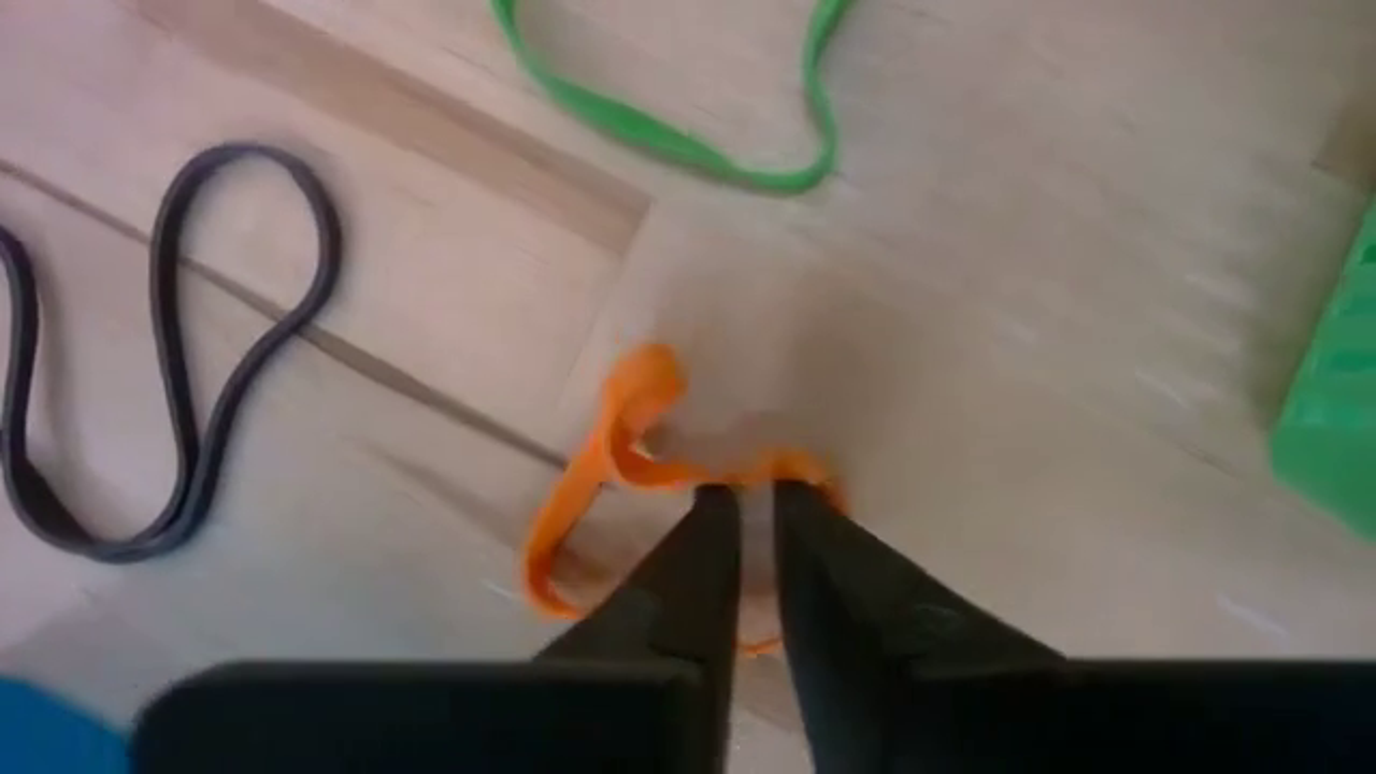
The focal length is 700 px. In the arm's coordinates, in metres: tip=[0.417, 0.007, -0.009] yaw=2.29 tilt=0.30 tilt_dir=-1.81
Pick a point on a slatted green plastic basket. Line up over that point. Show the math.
Slatted green plastic basket: at (1325, 426)
Spot straight below the gripper: (758, 515)
Error right in the picture ≈ 0.072 m
Error up in the picture ≈ 0.017 m
Picture right, in the arm's axes = (cos(yaw), sin(yaw)) = (cos(2.29), sin(2.29)) = (-0.659, 0.752)
Picture up, in the arm's axes = (-sin(yaw), cos(yaw)) = (-0.752, -0.659)
Move = error right × picture right + error up × picture up = 0.072 × (-0.659, 0.752) + 0.017 × (-0.752, -0.659) = (-0.060, 0.043) m
New position = tip + move = (0.417, 0.007) + (-0.060, 0.043) = (0.357, 0.050) m
Length of the move = √((-0.060)² + 0.043²) = 0.074 m
Lined up already (within 0.02 m)? 0.074 ≥ 0.02, so no
